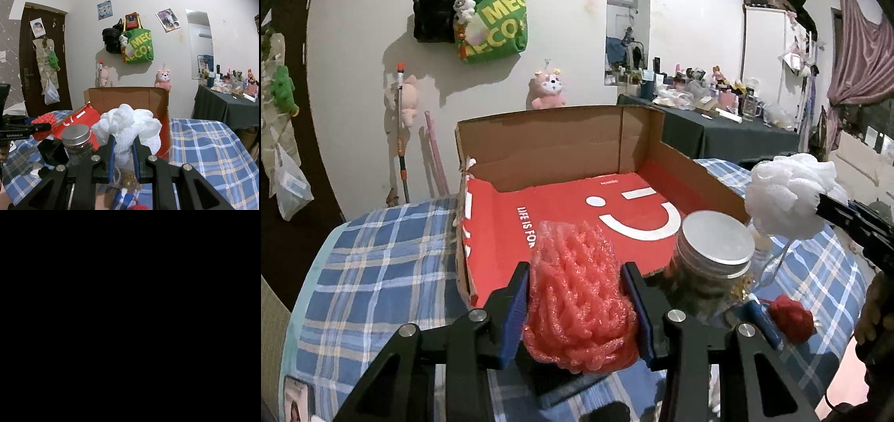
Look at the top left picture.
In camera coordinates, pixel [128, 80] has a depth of 138.0 cm.
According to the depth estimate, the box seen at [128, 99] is 48.3 cm from the camera.
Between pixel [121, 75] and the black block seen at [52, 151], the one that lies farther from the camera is pixel [121, 75].
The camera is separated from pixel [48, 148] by 21.9 cm.
